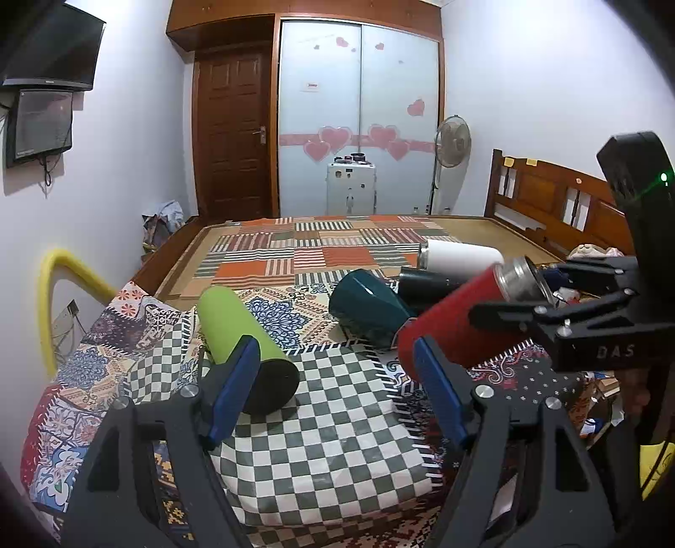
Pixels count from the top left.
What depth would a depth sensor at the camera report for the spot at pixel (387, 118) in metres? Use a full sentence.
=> The depth at the spot at pixel (387, 118) is 1.95 metres.
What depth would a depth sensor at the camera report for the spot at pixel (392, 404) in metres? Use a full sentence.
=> The depth at the spot at pixel (392, 404) is 0.22 metres.
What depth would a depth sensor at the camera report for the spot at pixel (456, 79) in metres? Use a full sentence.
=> The depth at the spot at pixel (456, 79) is 1.64 metres.
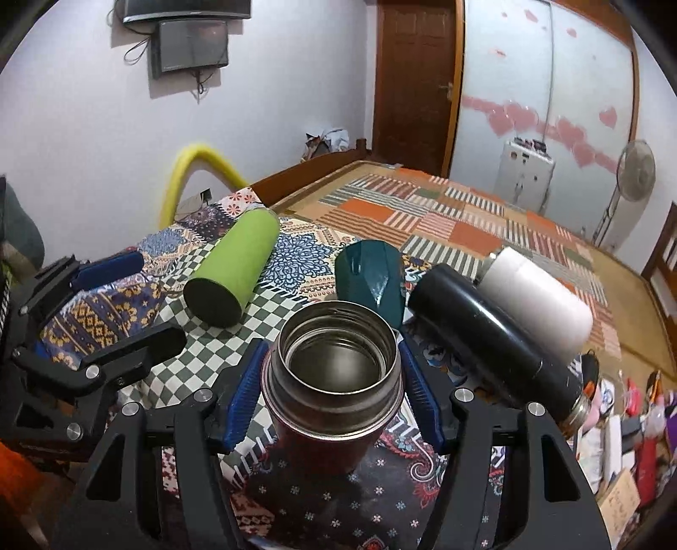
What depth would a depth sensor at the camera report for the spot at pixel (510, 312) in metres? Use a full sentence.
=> The depth at the spot at pixel (510, 312) is 0.20 metres.
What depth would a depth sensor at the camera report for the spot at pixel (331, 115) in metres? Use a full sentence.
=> The depth at the spot at pixel (331, 115) is 1.95 metres.
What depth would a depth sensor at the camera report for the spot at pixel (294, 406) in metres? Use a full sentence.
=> The depth at the spot at pixel (294, 406) is 0.08 metres.
